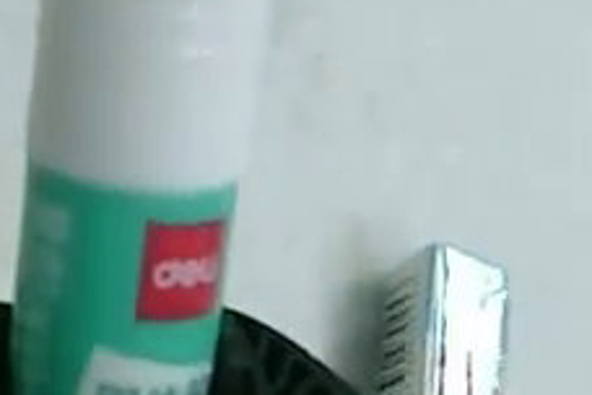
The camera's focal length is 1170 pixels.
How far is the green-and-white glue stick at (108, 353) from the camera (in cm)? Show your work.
Actual size: about 2.1 cm
Edge pixels: (12, 343), (213, 365)
Apparent size = sqrt((213 - 12)^2 + (365 - 343)^2) = 202 px
Distance = focal length * actual size / apparent size = 1170 * 2.1 / 202 = 12.2 cm
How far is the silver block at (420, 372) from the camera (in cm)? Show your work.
Actual size: about 2.2 cm
Edge pixels: (370, 369), (502, 378)
Apparent size = sqrt((502 - 370)^2 + (378 - 369)^2) = 132 px
Distance = focal length * actual size / apparent size = 1170 * 2.2 / 132 = 19.5 cm
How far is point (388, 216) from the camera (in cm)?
20.8
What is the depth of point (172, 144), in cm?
11.2
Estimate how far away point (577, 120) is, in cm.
23.4
